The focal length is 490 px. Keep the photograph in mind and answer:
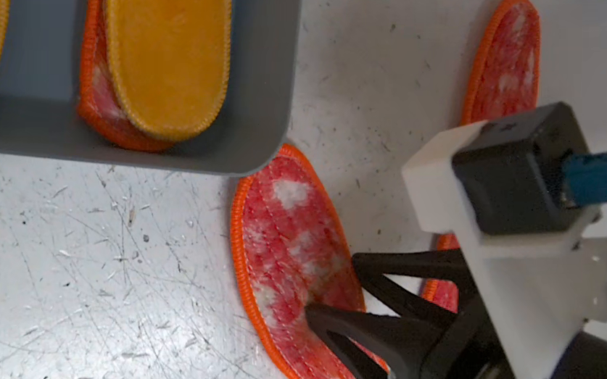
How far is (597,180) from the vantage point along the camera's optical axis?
0.631ft

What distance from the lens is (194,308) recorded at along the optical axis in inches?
9.33

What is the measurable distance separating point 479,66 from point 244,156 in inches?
7.91

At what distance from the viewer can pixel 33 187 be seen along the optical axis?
7.10 inches

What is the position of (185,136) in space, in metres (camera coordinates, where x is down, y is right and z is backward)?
(-0.022, -0.053, -0.212)

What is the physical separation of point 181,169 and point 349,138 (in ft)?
0.419

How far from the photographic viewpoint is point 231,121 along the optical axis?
0.232 metres

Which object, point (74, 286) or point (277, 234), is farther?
point (277, 234)

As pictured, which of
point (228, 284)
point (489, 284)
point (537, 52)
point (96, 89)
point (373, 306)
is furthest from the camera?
point (537, 52)

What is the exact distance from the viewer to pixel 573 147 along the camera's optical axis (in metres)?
0.201

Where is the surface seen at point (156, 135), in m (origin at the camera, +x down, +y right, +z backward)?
(-0.022, -0.063, -0.201)

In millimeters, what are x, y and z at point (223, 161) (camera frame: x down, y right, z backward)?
(-11, -36, -209)

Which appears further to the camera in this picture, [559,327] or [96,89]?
[559,327]

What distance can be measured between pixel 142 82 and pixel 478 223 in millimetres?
138

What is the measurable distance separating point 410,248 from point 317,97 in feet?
0.386

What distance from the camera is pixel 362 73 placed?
0.986 feet

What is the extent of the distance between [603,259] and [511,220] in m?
0.064

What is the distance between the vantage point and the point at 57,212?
0.617 ft

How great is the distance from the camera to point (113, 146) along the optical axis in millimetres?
196

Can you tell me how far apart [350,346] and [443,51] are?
184 millimetres

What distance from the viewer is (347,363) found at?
0.878 feet

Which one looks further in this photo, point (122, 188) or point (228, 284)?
point (228, 284)

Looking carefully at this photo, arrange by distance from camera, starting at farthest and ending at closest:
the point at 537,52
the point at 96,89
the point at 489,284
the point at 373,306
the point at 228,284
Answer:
the point at 537,52 > the point at 373,306 > the point at 228,284 > the point at 489,284 > the point at 96,89
